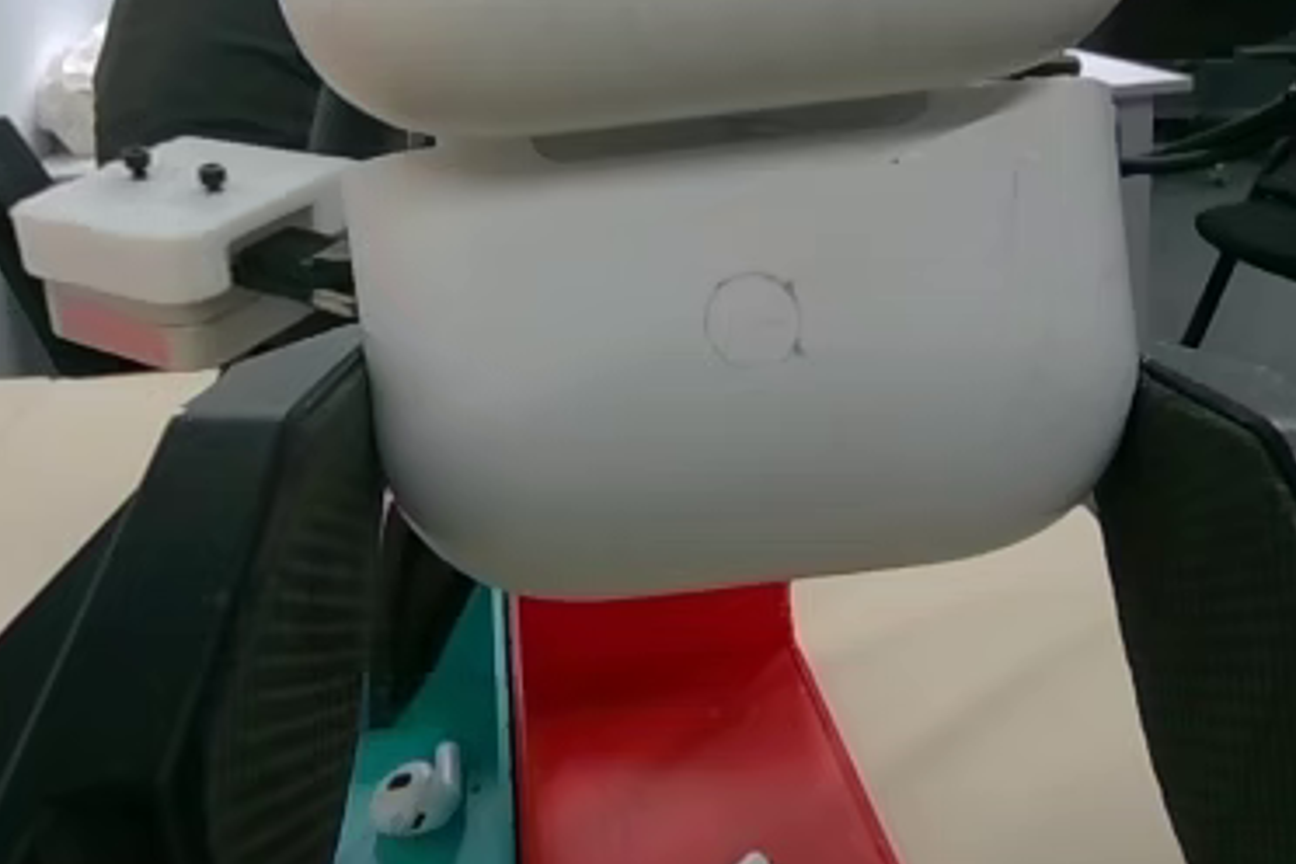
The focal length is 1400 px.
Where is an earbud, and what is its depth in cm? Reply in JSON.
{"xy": [419, 796], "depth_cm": 33.0}
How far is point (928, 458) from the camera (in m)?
0.085
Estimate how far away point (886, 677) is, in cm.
42.4
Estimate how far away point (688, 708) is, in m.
0.388
